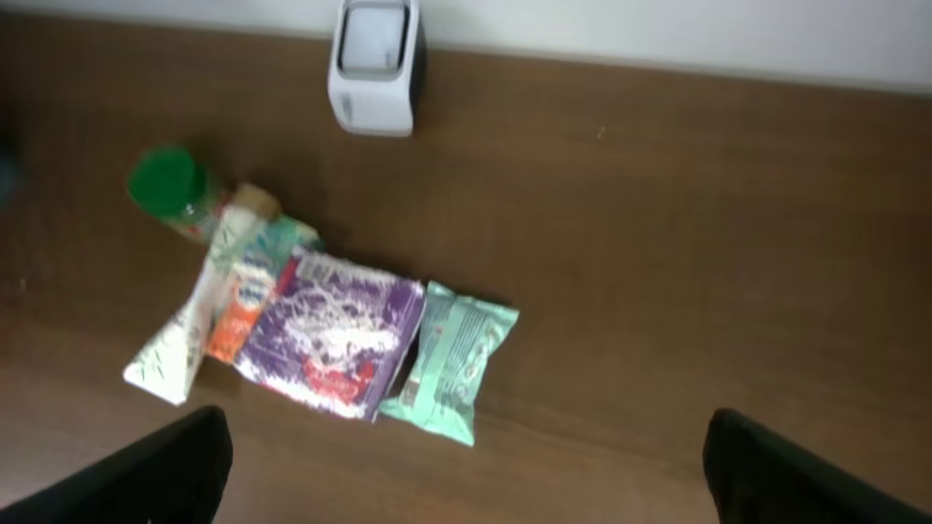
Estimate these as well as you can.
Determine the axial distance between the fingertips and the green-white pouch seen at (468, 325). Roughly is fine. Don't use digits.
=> ten inches
